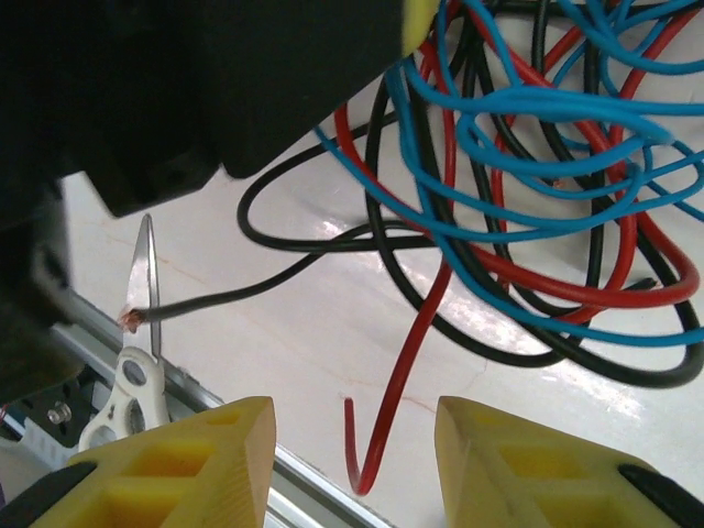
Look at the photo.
depth offset the point at x=251, y=314 relative to the point at x=617, y=149 - 10.3cm
3D distance between the point at x=251, y=314 and the point at x=617, y=149 - 14.6cm
camera range to the point at x=464, y=175 - 13.3cm
estimated 3D distance, the point at x=572, y=394 to the point at x=380, y=95 - 11.3cm
